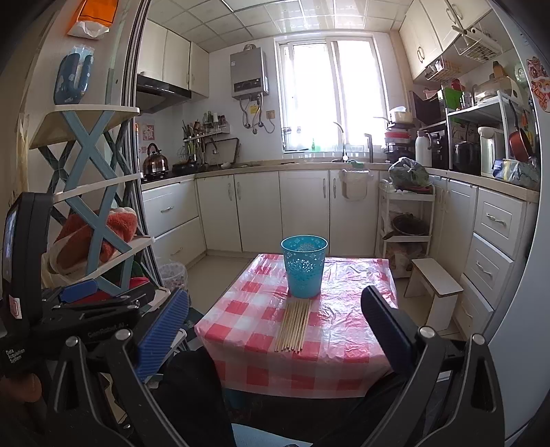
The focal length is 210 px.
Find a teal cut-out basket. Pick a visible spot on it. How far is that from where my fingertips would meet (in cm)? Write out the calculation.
Where the fingertips would meet: at (276, 289), depth ≈ 12.9 cm
Teal cut-out basket: at (302, 252), depth ≈ 53.6 cm
Ahead = object depth - fingertip depth = 53.6 - 12.9 = 40.7 cm
Right of the fingertips ≈ 7.0 cm
Down from the fingertips ≈ 1.8 cm
Straight-line distance = √(ahead² + right² + down²) = √(40.7² + 7.0² + 1.8²) = 41.3 cm
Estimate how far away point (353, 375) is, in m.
0.352
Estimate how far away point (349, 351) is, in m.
0.371
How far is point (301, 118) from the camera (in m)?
1.854
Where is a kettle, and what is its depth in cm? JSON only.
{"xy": [155, 163], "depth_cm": 147.3}
